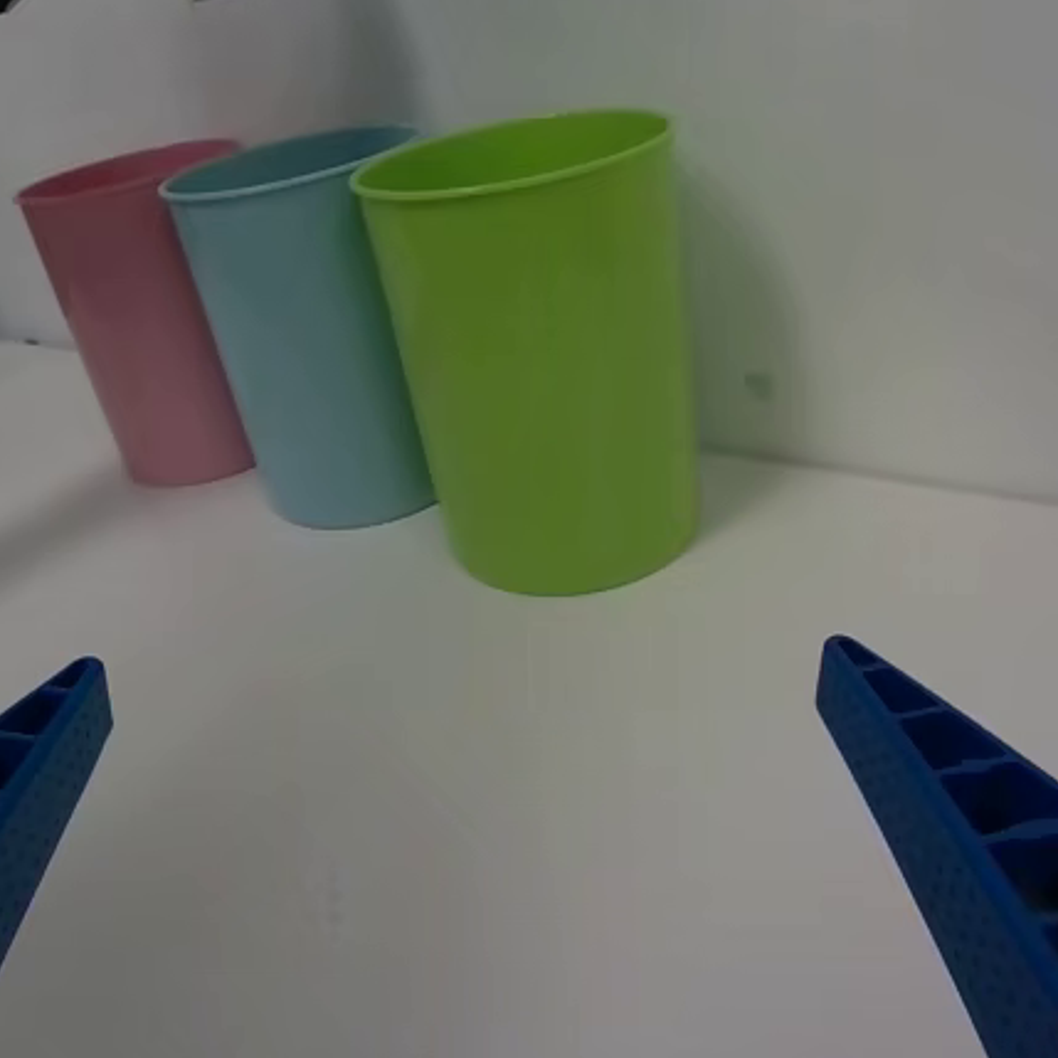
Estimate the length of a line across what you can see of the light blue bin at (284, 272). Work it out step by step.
Physical size ≈ 25.1 cm
Edge pixels: (286, 141), (307, 523)
Size in pixels = √((307 − 286)² + (523 − 141)²) = 383 px
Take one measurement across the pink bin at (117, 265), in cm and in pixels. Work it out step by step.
Physical size ≈ 24.9 cm
Edge pixels: (127, 154), (142, 482)
Size in pixels = √((142 − 127)² + (482 − 154)²) = 328 px
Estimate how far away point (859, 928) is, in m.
0.327
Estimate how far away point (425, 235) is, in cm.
44.0
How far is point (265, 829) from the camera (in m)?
0.410
